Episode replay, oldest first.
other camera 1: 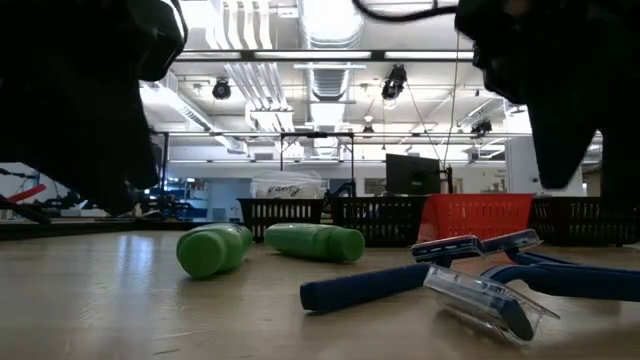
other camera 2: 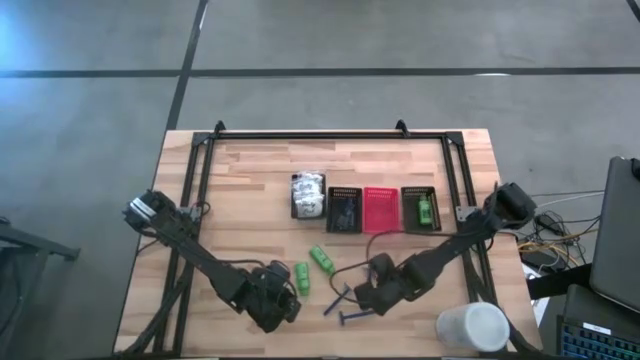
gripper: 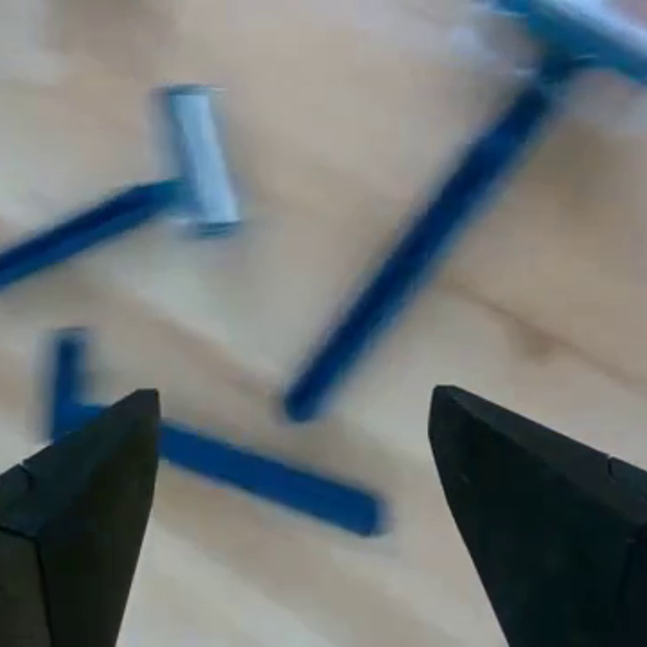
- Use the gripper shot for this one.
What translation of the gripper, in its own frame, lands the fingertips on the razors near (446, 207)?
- Right 3.3 cm, up 3.3 cm, forward 3.7 cm.
